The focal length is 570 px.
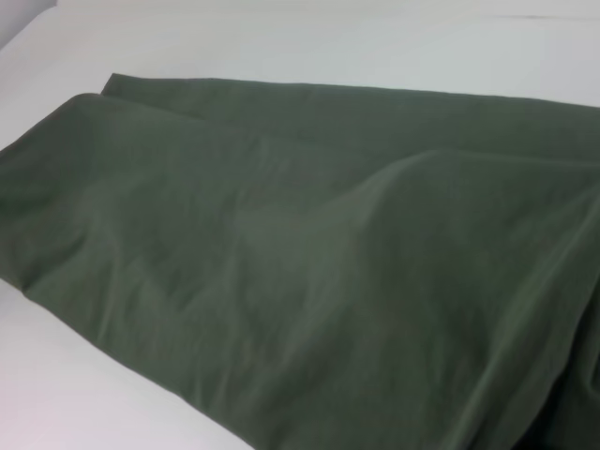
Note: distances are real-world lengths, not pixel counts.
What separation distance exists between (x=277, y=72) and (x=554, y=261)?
0.974 ft

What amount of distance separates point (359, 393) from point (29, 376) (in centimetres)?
24.2

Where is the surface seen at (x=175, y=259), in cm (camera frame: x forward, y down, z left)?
(38.9, 2.2, 8.9)

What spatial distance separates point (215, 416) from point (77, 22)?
643 mm

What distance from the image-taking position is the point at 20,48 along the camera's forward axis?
0.792 m

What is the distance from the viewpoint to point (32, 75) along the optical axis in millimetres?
714

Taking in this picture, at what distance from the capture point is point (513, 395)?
9.71 inches

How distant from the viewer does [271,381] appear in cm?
29.3

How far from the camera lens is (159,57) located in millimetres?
600

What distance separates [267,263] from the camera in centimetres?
35.2

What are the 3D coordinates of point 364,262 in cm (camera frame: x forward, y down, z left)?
(31.2, 2.0, -3.2)

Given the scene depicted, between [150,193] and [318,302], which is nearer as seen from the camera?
[318,302]

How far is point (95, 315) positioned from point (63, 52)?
46.2cm

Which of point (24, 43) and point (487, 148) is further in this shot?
point (24, 43)

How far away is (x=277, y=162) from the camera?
41.1cm

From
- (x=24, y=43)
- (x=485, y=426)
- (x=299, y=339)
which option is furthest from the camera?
(x=24, y=43)

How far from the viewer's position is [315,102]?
0.441m

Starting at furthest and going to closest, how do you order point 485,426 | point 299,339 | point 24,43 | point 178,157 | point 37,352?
point 24,43
point 178,157
point 37,352
point 299,339
point 485,426

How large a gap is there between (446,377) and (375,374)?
0.034 m

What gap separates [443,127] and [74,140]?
35.8cm

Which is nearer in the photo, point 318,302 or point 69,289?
point 318,302

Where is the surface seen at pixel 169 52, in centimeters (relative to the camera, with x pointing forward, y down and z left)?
(59.7, -18.1, 14.2)

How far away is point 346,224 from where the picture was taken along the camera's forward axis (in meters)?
0.338
